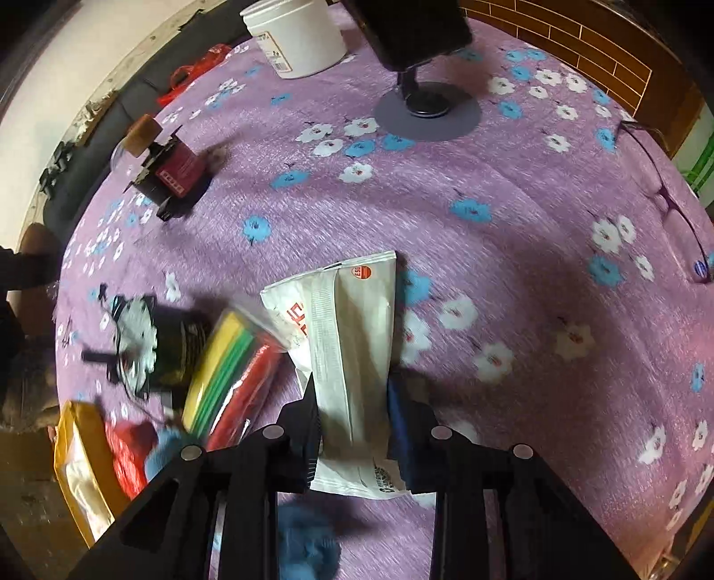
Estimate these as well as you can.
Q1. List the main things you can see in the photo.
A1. A whitish packet, a pack of colourful strips, a small dark bottle, a white tub, a black object on a round stand, a pair of glasses, a dark gadget with wires and a purple floral cloth.

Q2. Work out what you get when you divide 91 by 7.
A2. Dividing 91 by 7 gives 13.

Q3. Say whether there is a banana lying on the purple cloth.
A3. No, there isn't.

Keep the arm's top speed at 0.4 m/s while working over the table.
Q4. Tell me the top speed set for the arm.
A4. 0.4 m/s

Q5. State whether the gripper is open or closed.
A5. Partly open, around a packet.

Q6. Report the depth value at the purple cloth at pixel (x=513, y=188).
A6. 131 millimetres

